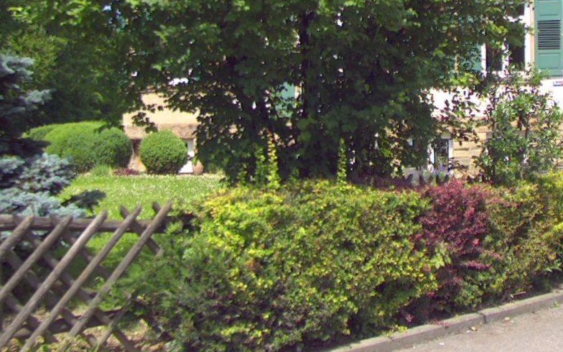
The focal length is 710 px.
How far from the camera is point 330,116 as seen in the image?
485cm

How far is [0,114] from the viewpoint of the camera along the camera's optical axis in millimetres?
5243

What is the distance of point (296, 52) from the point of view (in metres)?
4.83

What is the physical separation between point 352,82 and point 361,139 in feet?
1.88

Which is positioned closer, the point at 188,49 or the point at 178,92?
the point at 188,49

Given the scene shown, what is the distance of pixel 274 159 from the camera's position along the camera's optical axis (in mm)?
5180

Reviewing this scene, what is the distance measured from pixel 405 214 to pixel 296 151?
3.16 feet

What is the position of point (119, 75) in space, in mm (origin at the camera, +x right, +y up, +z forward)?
(-1185, 703, 5155)

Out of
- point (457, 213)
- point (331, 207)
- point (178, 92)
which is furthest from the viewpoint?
point (178, 92)

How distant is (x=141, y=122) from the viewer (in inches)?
194

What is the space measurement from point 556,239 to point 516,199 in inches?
45.3

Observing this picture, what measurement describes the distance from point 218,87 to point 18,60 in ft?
5.93

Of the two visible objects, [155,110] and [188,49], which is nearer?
[188,49]

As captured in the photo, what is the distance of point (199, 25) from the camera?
402 centimetres

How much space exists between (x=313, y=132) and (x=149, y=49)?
1368mm

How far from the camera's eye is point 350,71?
16.7 feet

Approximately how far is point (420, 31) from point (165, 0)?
6.93 ft

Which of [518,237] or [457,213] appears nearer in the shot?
[457,213]

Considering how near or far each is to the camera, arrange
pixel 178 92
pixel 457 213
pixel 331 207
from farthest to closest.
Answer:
pixel 178 92, pixel 457 213, pixel 331 207

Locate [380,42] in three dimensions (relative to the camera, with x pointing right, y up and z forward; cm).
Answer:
(71, 94, 515)

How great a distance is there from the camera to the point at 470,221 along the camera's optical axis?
4905 mm

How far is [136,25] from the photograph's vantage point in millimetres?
5044

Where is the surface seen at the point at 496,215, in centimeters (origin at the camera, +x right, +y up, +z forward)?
(153, -27, 514)
